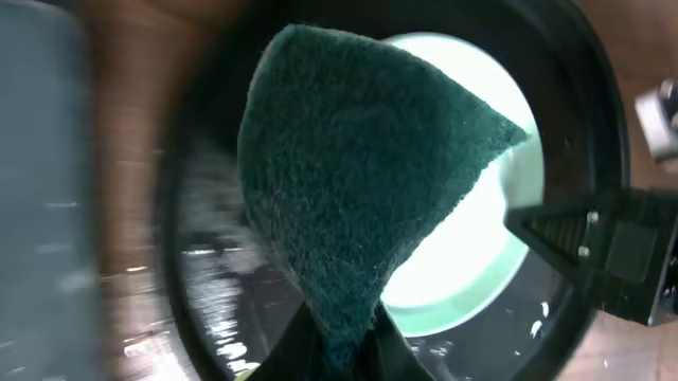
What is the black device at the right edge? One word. Gripper
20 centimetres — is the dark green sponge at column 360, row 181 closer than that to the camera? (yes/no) Yes
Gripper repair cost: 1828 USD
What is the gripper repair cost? The gripper repair cost is 1828 USD.
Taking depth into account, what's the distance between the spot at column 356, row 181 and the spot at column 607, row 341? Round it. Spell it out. Forty centimetres
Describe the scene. A gripper at the bottom holds a fuzzy dark green piece of material over a pale, round plate-like object. That object sits inside a larger round black container on a brown surface. Another black gripper reaches in from the right, and a blurry grey-blue object is at the left.
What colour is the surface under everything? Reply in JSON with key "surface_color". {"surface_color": "brown"}
